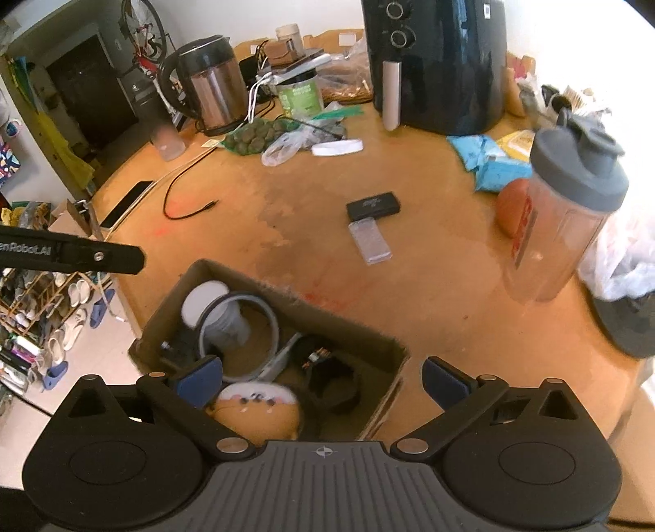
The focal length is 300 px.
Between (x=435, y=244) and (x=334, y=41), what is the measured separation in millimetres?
928

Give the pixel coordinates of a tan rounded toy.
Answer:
[256,413]

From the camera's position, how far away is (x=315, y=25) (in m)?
0.835

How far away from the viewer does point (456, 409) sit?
6.9cm

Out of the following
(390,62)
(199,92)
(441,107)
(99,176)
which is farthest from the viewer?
(99,176)

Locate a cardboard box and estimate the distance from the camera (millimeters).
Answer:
(243, 280), 286 millimeters

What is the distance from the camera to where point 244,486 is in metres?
0.043

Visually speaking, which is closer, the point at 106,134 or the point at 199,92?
the point at 199,92

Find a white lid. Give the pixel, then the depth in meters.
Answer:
(337, 147), 0.511 meters

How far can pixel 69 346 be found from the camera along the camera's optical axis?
1.394 metres

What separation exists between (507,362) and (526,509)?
269mm

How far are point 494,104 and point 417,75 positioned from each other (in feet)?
0.545

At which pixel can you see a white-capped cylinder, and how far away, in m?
(203, 304), 0.282 m

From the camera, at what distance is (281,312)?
0.294 meters

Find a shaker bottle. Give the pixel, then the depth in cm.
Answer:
(564,213), 17.9 cm

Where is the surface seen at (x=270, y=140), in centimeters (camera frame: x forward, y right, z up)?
(55.8, -10.5, 28.6)

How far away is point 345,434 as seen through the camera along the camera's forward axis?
0.247 metres

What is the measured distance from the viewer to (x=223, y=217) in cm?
47.1

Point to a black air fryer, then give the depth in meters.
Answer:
[438,61], 0.386 meters

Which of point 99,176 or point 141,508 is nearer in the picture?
point 141,508

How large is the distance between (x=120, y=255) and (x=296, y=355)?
0.184 metres

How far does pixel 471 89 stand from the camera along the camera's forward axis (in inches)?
16.10

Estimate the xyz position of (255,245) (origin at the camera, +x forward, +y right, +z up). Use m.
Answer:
(0.416, -0.094, 0.054)
